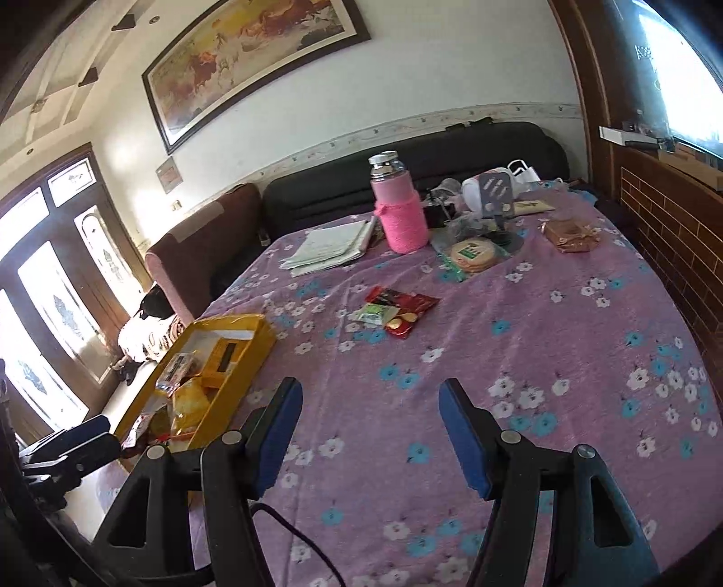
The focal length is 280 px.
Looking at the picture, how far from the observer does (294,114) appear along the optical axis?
56.72 inches

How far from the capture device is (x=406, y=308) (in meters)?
0.367

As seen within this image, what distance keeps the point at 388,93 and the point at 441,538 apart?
1.841 m

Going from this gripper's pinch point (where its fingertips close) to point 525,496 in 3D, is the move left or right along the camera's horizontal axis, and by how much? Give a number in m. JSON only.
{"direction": "right", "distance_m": 0.038}

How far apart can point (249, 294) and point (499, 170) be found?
0.602m

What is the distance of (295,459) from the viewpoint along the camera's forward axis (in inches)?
9.83

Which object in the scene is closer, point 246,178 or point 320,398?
point 320,398

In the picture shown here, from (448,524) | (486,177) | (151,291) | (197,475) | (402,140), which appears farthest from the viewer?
(151,291)

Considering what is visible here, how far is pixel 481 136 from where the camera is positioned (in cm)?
116.2

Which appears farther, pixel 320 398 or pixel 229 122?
pixel 229 122

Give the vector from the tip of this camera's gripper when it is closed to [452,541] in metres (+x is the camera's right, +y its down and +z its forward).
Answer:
(0.063, 0.138, 0.020)

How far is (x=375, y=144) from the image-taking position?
1.490 m

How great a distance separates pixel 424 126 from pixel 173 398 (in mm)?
1712

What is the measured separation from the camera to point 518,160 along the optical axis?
112.3 cm

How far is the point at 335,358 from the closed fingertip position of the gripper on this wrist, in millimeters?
226

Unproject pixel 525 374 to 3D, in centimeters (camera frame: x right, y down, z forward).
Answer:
(15.7, 6.3, 24.1)

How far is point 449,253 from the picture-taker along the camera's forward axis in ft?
1.415

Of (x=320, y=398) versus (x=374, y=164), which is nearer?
(x=320, y=398)

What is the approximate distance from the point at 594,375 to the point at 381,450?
0.225 m

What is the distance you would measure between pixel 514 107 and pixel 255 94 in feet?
5.443

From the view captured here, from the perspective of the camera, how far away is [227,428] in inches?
11.82

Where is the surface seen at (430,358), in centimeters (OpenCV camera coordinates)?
(6.9, 5.3, 30.1)

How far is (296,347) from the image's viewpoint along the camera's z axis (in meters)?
0.390

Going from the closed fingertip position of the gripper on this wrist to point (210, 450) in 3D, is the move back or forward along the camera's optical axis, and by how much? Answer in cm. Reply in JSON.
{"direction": "back", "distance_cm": 6.4}

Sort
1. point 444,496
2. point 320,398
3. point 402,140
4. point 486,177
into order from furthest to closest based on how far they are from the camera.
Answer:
point 402,140 → point 486,177 → point 320,398 → point 444,496

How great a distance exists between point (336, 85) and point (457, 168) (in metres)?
0.916

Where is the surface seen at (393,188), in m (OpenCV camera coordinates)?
(0.042, -0.203, 0.427)
